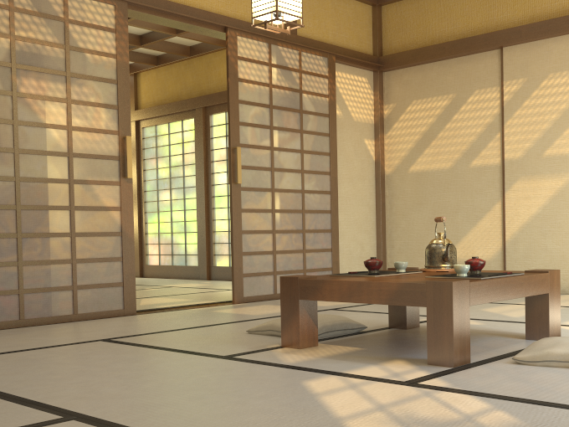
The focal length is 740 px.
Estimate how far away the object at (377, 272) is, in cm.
385.3
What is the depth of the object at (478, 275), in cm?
350.6
